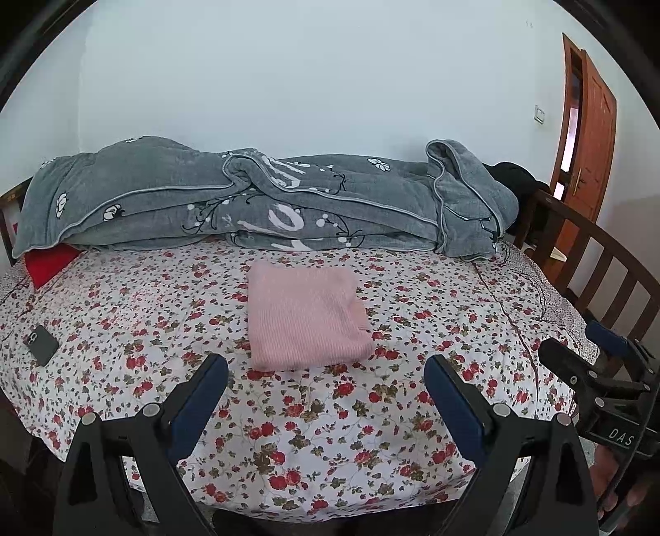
Which one is closer up, the floral sheet near x=330, y=433 or the rolled grey quilt near x=264, y=201?
A) the floral sheet
B) the rolled grey quilt
Answer: A) the floral sheet
Between the floral sheet near x=330, y=433 and the pink garment near x=307, y=315, what's the distance?
A) 18.8 cm
B) 32.4 cm
Answer: A) 18.8 cm
Compute the depth difference, pixel x=389, y=224 minus the pink garment near x=307, y=315.
A) 54.3 cm
B) 27.9 cm
Answer: B) 27.9 cm
If you measured from the camera, would pixel x=332, y=170 or pixel x=123, y=274 be closer?
A) pixel x=332, y=170
B) pixel x=123, y=274
Answer: B) pixel x=123, y=274
how far away is pixel x=213, y=264 from the camera in this shot
A) 41.7 cm
B) 59.9 cm
C) 123.7 cm
D) 86.1 cm
Answer: B) 59.9 cm
Pixel x=204, y=337: less than 20 cm from camera?
A) Yes
B) No
Answer: B) No
Does pixel x=448, y=125 or pixel x=188, y=215 sit farther from the camera?
A) pixel x=448, y=125
B) pixel x=188, y=215
Answer: A) pixel x=448, y=125
